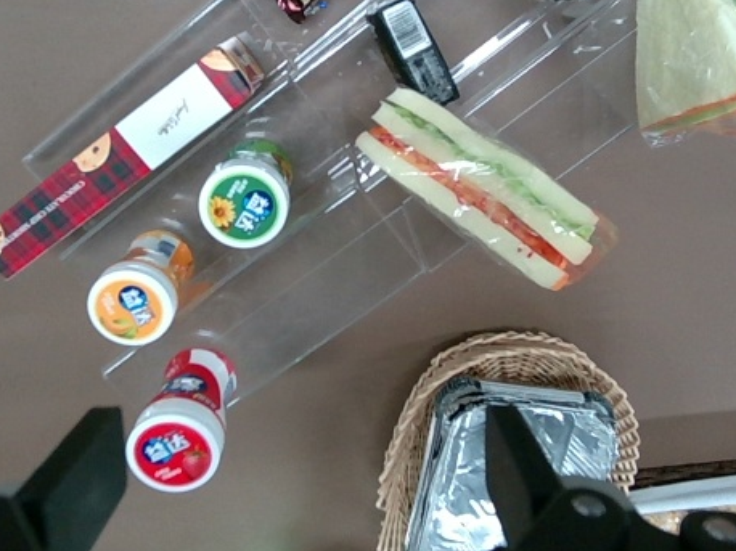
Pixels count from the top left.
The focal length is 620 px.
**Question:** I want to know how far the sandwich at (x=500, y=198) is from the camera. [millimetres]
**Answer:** The distance from the camera to the sandwich at (x=500, y=198) is 330mm.

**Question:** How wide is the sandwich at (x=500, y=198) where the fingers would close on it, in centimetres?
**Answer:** Measured across, the sandwich at (x=500, y=198) comes to 5.0cm.

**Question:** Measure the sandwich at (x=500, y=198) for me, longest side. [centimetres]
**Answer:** The length of the sandwich at (x=500, y=198) is about 15.0cm.

